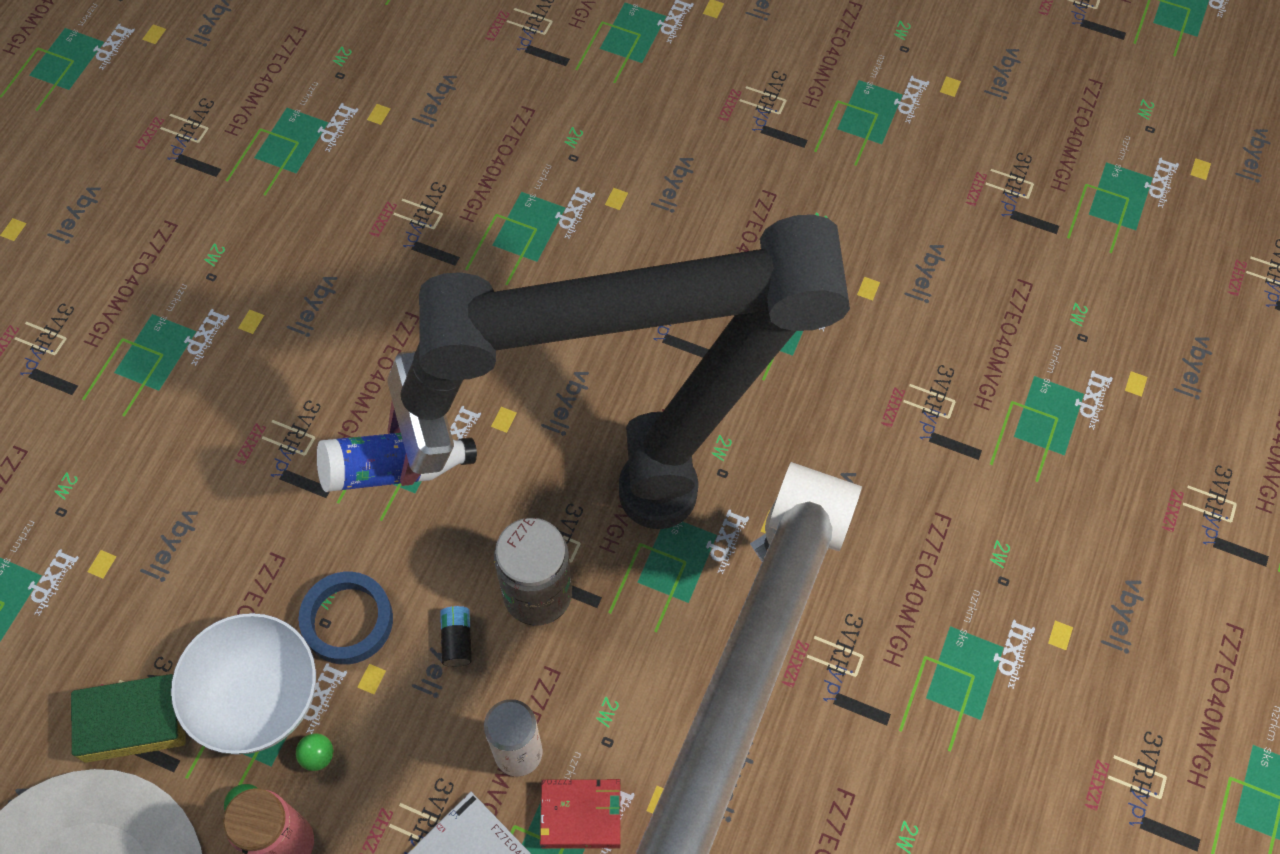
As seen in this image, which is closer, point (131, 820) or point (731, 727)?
point (731, 727)

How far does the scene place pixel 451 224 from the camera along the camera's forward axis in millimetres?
1860

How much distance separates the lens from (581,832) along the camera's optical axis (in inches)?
59.19

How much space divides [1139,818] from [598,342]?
0.832 metres

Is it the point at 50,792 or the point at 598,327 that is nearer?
the point at 598,327

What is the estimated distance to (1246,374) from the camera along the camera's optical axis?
5.830ft

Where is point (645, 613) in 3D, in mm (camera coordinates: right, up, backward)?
(6, -214, -1636)

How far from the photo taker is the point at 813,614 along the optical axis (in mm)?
1638

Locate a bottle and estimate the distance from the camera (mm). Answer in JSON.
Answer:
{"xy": [376, 461], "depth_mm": 1515}

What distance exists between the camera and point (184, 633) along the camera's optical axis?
5.316 feet

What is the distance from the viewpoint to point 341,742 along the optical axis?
1.569 metres

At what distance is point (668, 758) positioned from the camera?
5.136ft

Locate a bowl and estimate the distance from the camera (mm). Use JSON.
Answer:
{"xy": [244, 684], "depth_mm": 1592}

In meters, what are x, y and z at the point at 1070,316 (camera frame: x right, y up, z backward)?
(0.547, 0.140, -1.810)

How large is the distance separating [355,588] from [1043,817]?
0.807m

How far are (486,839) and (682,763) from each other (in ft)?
1.698

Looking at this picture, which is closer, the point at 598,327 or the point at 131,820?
the point at 598,327

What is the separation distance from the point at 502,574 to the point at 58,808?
539mm

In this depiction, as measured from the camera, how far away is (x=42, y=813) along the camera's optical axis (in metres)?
1.523
